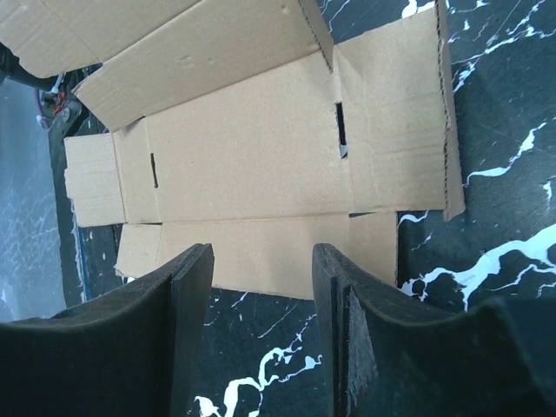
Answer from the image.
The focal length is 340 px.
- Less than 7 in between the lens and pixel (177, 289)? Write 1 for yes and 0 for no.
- 1
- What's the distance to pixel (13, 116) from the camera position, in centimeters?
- Depth: 62.5 cm.
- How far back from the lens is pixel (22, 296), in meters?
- 0.495 m, roughly.
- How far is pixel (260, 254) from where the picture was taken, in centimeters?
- It's about 21.8 cm away.
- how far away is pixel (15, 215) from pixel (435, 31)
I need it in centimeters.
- Around 65.5 cm, point to point.
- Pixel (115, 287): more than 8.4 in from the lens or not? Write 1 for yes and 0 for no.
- 1
